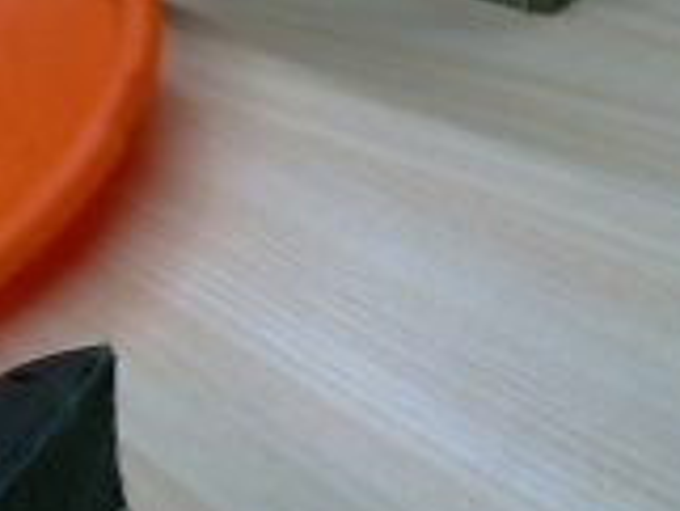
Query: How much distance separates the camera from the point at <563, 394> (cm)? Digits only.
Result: 15.3
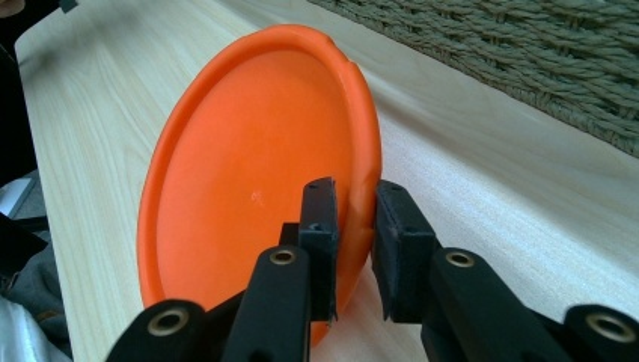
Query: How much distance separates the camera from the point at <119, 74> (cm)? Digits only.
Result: 29.7
